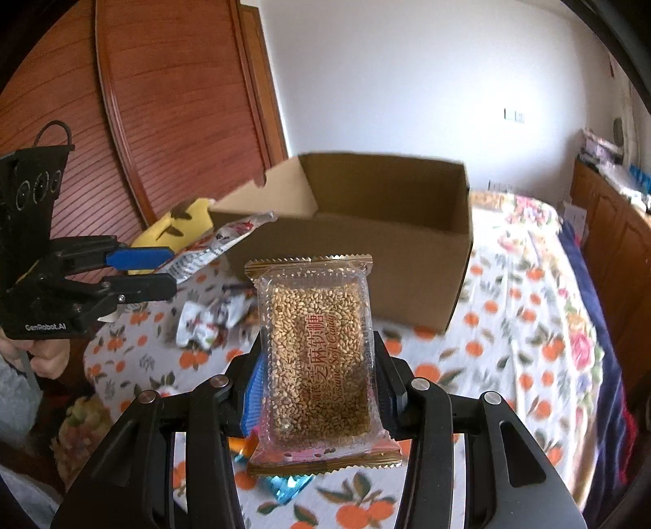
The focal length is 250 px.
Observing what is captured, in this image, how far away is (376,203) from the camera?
1.432ft

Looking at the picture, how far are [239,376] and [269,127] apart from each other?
86.63 inches

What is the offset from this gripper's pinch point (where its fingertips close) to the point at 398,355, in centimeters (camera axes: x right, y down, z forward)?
(8.1, 5.3, 10.9)

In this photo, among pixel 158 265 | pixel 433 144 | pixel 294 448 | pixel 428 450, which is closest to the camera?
pixel 428 450

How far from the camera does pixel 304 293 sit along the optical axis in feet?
0.36

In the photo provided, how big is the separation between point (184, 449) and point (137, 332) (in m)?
0.22

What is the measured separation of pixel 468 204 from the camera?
0.706 feet

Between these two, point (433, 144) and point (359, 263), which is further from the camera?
point (433, 144)

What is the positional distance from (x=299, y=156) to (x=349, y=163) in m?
0.10

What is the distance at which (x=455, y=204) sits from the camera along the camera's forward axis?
0.36m

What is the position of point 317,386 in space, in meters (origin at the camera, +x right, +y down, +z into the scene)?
(-0.001, 0.046, 0.091)

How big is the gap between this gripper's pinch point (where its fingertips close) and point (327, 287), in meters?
0.03

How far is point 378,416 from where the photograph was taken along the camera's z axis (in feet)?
0.28

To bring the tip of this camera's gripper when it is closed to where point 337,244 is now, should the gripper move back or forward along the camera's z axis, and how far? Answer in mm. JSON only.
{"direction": "forward", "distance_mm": 104}

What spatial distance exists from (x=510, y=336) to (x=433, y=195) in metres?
0.25

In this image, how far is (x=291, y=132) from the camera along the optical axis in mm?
2075

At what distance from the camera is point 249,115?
1022mm

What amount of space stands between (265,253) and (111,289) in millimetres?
195

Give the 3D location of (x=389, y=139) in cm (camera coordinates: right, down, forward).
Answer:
(55.8, -103.1, 175.2)

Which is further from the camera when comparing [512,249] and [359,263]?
[512,249]

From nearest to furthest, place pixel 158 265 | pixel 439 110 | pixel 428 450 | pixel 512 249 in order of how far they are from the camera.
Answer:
1. pixel 428 450
2. pixel 158 265
3. pixel 512 249
4. pixel 439 110

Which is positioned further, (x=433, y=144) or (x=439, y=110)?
(x=433, y=144)

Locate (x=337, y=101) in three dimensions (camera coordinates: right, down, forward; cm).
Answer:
(14.8, -136.3, 171.8)

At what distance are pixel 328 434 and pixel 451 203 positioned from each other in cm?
39.3

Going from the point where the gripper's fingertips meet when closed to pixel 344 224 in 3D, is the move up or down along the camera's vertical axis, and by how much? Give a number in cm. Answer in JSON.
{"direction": "up", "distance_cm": 7.5}

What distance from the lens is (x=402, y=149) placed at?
69.25 inches

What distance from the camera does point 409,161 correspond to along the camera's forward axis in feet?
1.18
